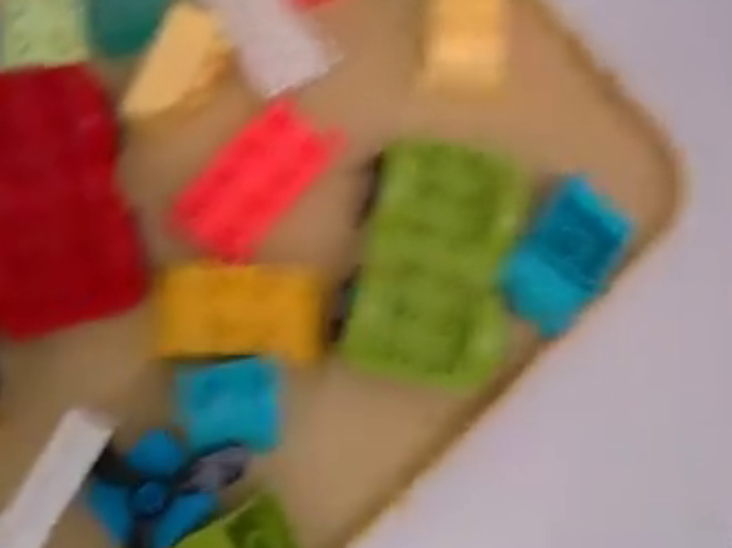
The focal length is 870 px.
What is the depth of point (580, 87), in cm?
39.1
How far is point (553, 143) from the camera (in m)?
0.381
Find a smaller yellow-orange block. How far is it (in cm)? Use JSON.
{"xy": [236, 313], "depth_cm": 31.0}
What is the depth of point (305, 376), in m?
0.327
